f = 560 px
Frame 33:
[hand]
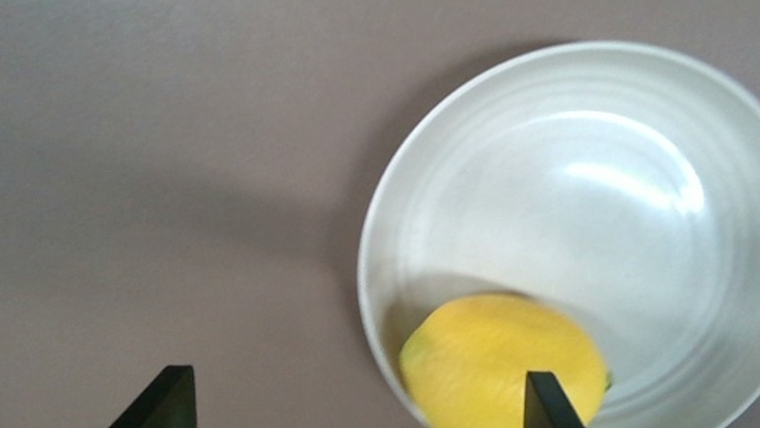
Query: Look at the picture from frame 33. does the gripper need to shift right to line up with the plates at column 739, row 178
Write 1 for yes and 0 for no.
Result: 1
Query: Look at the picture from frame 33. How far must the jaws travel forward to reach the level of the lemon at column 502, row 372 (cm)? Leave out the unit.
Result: 5
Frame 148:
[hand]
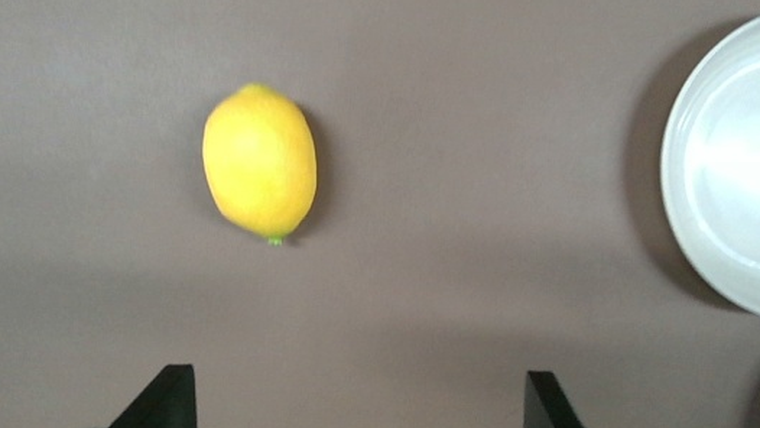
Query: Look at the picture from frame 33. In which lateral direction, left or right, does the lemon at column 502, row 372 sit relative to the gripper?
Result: right
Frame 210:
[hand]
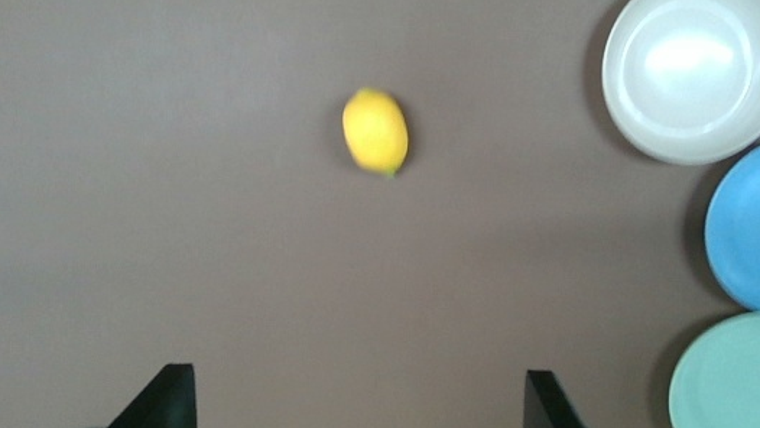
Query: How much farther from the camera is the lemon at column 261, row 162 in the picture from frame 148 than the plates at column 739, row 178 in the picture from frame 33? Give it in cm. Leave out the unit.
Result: 5
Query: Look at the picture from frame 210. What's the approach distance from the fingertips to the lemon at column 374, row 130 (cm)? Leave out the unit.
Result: 40
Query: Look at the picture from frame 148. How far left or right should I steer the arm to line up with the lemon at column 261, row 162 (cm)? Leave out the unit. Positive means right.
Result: -6
